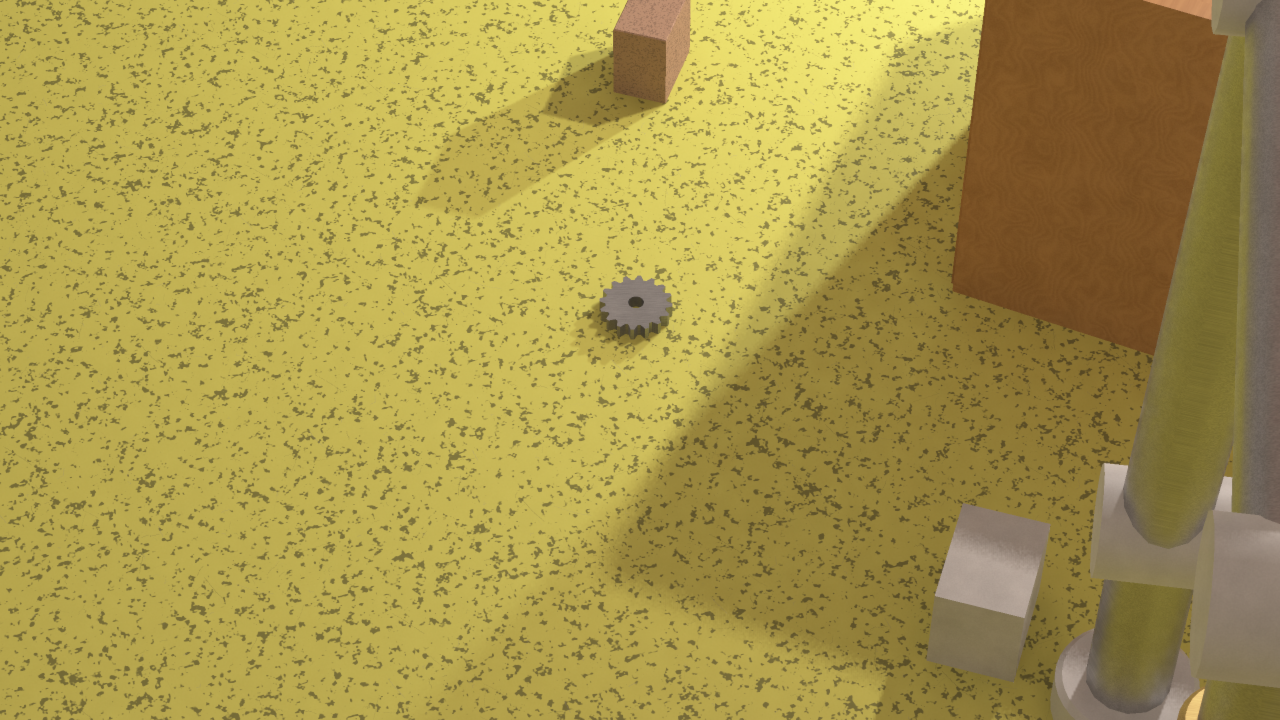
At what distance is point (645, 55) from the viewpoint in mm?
2181

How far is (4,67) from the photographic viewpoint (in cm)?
223.7

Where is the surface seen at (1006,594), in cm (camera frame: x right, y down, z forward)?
(22.7, 14.5, 182.3)

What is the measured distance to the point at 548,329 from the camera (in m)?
2.06

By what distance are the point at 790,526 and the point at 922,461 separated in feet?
0.35

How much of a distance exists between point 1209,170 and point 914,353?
0.65m

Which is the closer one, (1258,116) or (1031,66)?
(1258,116)

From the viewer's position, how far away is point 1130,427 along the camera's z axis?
6.569 feet

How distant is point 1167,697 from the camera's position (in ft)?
5.95

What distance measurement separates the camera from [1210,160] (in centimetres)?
140.1

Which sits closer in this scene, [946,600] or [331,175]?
[946,600]

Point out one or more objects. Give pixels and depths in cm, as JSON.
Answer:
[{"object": "gear", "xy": [631, 317], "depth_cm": 205.4}]

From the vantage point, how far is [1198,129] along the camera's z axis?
1883 mm

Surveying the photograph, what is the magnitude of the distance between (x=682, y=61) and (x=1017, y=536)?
0.55 meters

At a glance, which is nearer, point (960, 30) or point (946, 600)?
point (946, 600)

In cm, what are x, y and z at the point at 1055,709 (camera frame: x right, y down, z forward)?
(25.8, 21.7, 182.9)

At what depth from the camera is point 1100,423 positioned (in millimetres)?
2005

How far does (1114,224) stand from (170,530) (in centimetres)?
66.1
